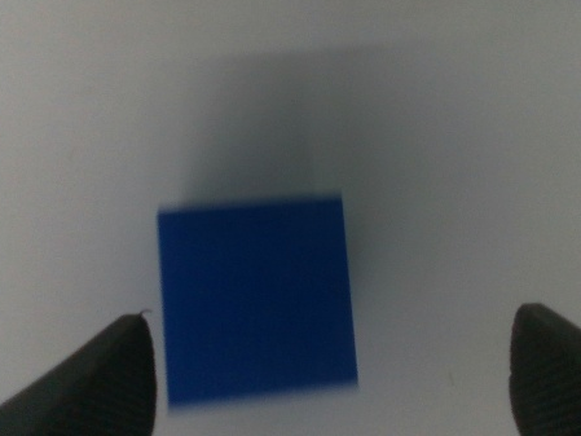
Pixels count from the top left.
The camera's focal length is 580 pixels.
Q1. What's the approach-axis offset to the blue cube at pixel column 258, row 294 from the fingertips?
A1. 4 centimetres

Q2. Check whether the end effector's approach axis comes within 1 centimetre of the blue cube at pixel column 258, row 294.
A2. No

